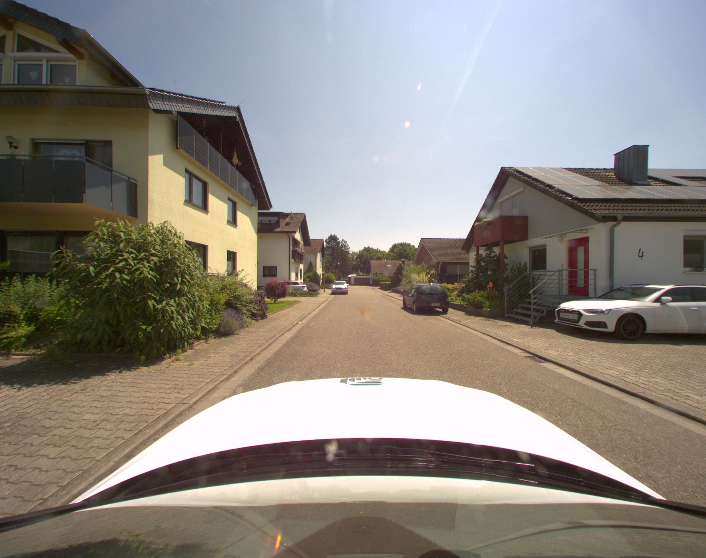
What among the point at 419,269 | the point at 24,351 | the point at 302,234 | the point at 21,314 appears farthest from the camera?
the point at 302,234

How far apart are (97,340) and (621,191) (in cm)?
1637

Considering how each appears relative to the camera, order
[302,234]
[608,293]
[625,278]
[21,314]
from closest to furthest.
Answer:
[21,314] < [608,293] < [625,278] < [302,234]

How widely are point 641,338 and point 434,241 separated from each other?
80.7ft

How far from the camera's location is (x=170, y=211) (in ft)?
30.5

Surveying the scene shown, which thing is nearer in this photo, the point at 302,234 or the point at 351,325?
the point at 351,325

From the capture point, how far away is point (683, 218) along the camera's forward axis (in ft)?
29.0

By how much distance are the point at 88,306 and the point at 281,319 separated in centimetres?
564

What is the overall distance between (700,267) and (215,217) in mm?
18770

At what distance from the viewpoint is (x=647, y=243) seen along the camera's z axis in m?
8.96

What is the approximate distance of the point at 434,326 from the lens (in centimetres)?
867

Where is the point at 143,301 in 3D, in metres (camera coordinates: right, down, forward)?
(-4.01, 0.45, 4.94)

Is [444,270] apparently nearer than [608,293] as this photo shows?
No

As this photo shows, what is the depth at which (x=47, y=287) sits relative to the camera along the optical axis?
18.3 ft

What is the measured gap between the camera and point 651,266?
8.97 metres

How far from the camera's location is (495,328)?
26.9ft

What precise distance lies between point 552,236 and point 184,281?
13075mm

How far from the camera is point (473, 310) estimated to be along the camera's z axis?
12.1m

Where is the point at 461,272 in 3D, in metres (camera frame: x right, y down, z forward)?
(10.96, -0.55, 28.01)

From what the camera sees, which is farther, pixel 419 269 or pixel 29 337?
pixel 419 269

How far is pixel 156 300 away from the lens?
468 cm

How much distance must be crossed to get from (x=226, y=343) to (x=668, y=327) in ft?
35.9

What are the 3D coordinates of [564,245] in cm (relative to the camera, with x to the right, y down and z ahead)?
(818, -127, 1048)
